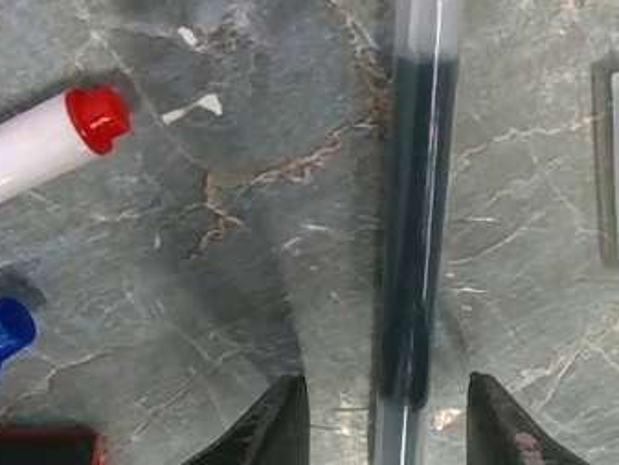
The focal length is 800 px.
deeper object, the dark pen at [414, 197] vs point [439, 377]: point [439, 377]
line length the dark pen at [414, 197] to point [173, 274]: 4.3 cm
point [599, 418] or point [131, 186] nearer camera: point [131, 186]
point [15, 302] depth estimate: 13.5 cm
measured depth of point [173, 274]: 13.7 cm
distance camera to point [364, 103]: 12.3 cm
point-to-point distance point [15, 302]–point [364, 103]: 6.5 cm
